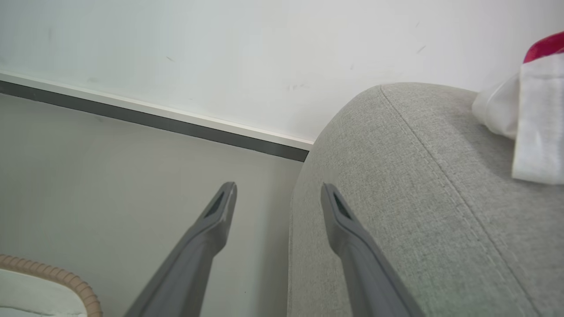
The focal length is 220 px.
- What's the camera's distance to the surface at column 167, row 179 (millimeters)?
- It's about 455 millimeters away.
- Range to the seat at column 397, row 184 (millimeters)?
- 137 millimeters, roughly.
- Kindly provide the distance between the seat at column 397, row 184 and the surface at column 98, row 306. [millimeters]
- 255 millimeters or so.
